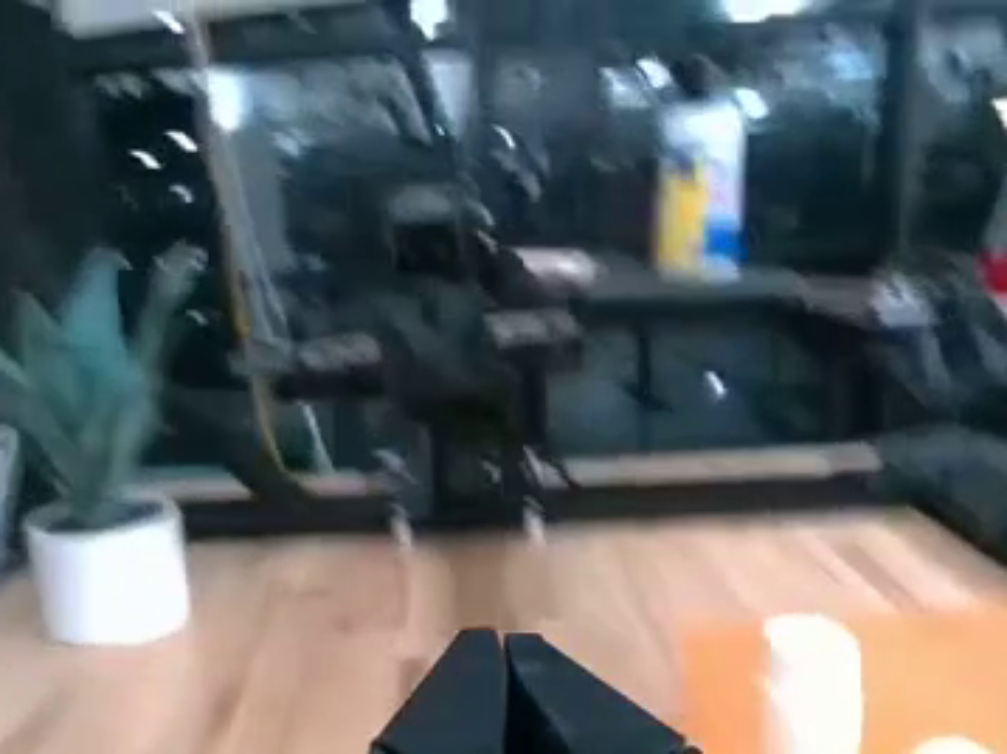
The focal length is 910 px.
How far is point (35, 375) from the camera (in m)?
0.56
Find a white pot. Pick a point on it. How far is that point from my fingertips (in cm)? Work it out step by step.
Where the fingertips would meet: pixel (514, 664), depth ≈ 10.9 cm
White pot: pixel (113, 592), depth ≈ 57.6 cm
Ahead = object depth - fingertip depth = 57.6 - 10.9 = 46.7 cm
Right of the fingertips ≈ -20.8 cm
Down from the fingertips ≈ 3.4 cm
Straight-line distance = sqrt(ahead^2 + right^2 + down^2) = sqrt(46.7^2 + (-20.8)^2 + 3.4^2) = 51.2 cm
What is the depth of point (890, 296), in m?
2.48
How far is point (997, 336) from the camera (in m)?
2.38
